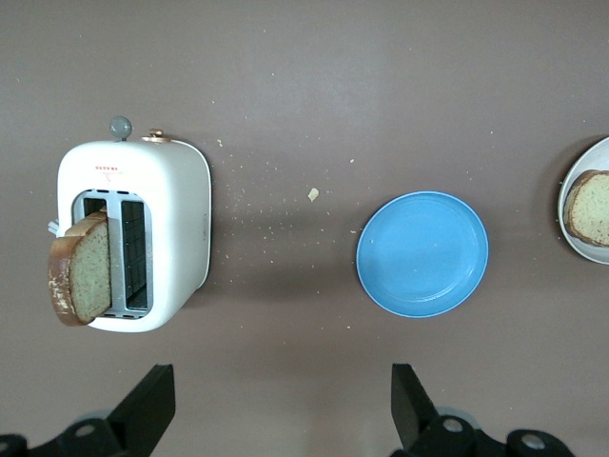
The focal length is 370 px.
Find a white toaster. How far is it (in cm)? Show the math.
Pixel: (150, 181)
Opposite edges: (129, 332), (136, 141)
Size in the image = √((136 − 129)² + (332 − 141)²) = 191 px
Physical size ≈ 21.9 cm
Distance from the camera = focal length × physical size ÷ size in the image = 370 × 21.9 ÷ 191 = 42.4 cm
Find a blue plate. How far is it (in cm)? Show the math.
Pixel: (423, 243)
Opposite edges: (375, 301), (469, 207)
Size in the image = √((469 − 375)² + (301 − 207)²) = 133 px
Physical size ≈ 19.8 cm
Distance from the camera = focal length × physical size ÷ size in the image = 370 × 19.8 ÷ 133 = 55.1 cm
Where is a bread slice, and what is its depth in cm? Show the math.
Pixel: (79, 257)
Opposite edges: (77, 223), (81, 324)
Size in the image = √((81 − 77)² + (324 − 223)²) = 101 px
Physical size ≈ 10.4 cm
Distance from the camera = focal length × physical size ÷ size in the image = 370 × 10.4 ÷ 101 = 38.1 cm
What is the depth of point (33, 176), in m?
0.551
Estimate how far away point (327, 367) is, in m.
0.623
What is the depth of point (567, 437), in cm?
64.9
